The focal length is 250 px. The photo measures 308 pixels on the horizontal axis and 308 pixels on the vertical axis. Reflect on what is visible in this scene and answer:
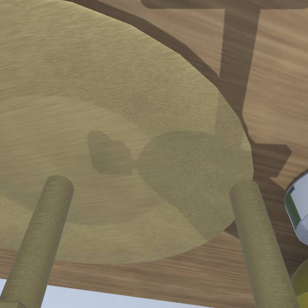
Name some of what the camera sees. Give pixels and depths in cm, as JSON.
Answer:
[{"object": "plate", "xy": [85, 129], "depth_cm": 15.6}]

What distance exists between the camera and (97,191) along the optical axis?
203 mm

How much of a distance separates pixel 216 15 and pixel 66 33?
2.58 inches

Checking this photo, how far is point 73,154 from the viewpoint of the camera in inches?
6.79

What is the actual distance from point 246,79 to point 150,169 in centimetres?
8.8

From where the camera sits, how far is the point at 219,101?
118 mm

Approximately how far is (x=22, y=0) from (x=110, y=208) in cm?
16.9

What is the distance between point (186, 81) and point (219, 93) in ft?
0.054

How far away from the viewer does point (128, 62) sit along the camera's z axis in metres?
0.110

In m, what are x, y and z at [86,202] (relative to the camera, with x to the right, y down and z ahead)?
(-0.059, 0.042, 0.215)

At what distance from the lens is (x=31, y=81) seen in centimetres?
12.8

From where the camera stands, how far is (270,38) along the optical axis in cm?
11.7

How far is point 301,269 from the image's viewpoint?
255 mm

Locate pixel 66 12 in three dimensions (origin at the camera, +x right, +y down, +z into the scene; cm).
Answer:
(-3.3, -5.3, 9.2)

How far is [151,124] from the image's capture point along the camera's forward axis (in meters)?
0.147
